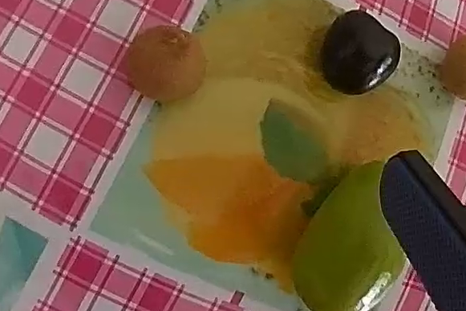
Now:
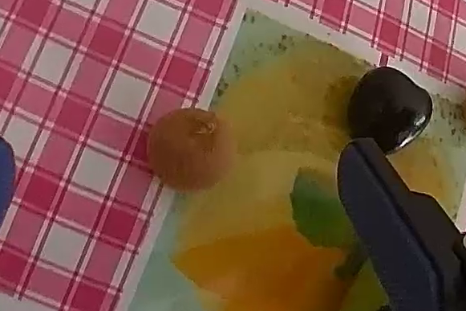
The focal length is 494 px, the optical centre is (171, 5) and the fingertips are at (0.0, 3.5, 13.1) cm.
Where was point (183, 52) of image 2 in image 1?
out of view
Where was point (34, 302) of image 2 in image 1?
[12, 194]
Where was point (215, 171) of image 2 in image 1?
[186, 85]
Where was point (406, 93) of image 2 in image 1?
[375, 38]
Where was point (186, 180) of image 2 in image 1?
[157, 87]
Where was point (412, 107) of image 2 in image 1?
[382, 52]
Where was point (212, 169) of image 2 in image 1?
[182, 81]
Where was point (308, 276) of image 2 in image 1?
[273, 205]
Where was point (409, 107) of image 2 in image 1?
[379, 52]
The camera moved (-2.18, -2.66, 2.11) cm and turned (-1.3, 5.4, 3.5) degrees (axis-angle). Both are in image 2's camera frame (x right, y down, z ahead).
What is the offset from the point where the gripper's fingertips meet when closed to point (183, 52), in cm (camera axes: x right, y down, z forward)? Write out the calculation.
Match in image 1: out of view, so can't triangulate
Depth by eye ≈ 16.1 cm
Right of the camera = (x − centre x) × depth ÷ focal length = (183 − 171) × 16.1 ÷ 494 = 0.4 cm
Down from the camera = (y − centre y) × depth ÷ focal length = (52 − 5) × 16.1 ÷ 494 = 1.5 cm
Offset = (right, down, depth) − fingertips = (0.4, 1.5, 16.1) − (0.0, 3.5, 13.1) = (0.4, -2.0, 3.0) cm
Would the fingertips close on that exact spot? no
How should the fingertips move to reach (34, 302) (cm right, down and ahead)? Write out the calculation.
Match in image 1: (12, 194)
Lens distortion: too large to triangulate
Depth by eye ≈ 12.8 cm
Right of the camera ≈ -4.2 cm
Down from the camera ≈ 9.1 cm
Offset = (right, down, depth) − fingertips = (-4.2, 9.1, 12.8) − (0.0, 3.5, 13.1) = (-4.2, 5.6, -0.3) cm
Would the fingertips close on that exact spot? no
